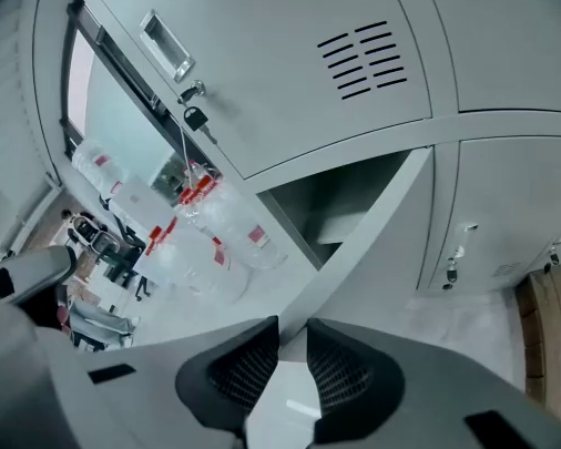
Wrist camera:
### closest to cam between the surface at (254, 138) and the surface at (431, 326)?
the surface at (254, 138)

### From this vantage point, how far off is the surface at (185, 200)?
approximately 82.8cm

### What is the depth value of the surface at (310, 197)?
approximately 53.3cm

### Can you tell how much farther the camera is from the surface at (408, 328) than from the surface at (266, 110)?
approximately 20.1cm

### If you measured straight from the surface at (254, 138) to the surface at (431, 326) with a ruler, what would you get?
approximately 66.0cm

